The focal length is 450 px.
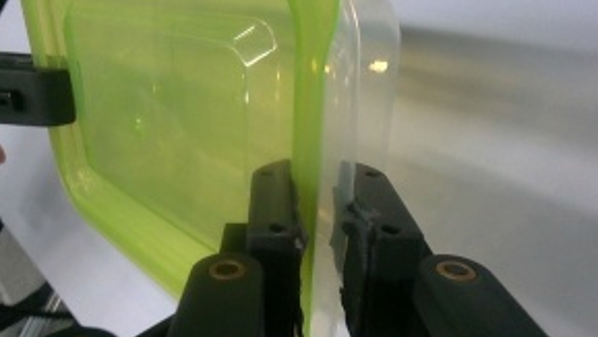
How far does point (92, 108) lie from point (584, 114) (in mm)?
179

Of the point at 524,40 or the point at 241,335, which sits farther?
the point at 524,40

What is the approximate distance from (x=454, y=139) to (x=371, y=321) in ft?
0.347

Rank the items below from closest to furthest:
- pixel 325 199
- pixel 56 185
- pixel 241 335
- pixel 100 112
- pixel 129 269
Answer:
pixel 241 335 → pixel 325 199 → pixel 100 112 → pixel 129 269 → pixel 56 185

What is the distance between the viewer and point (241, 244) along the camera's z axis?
0.266ft

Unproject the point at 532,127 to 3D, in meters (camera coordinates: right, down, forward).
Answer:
(0.077, -0.014, 0.154)

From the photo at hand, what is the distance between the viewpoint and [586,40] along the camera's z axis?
154 millimetres

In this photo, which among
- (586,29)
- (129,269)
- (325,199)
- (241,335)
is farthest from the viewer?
(129,269)

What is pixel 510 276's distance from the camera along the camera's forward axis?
0.143 meters

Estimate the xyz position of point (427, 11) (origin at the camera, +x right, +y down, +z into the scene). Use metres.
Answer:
(0.052, -0.065, 0.189)

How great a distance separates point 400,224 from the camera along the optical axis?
0.261ft

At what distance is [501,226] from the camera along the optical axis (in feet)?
0.488

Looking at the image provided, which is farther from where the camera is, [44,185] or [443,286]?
[44,185]

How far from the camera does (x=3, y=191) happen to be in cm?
34.0

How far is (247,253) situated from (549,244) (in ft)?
0.349

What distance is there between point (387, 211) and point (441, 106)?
100mm

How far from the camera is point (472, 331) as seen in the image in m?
0.058

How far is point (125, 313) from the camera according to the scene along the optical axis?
0.226 metres

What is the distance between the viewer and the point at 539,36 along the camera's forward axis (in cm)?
16.3

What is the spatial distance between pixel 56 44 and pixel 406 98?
143 mm

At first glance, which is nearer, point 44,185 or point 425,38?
point 425,38

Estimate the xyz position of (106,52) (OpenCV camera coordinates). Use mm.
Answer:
(-76, -46, 174)

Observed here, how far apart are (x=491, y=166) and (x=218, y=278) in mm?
119
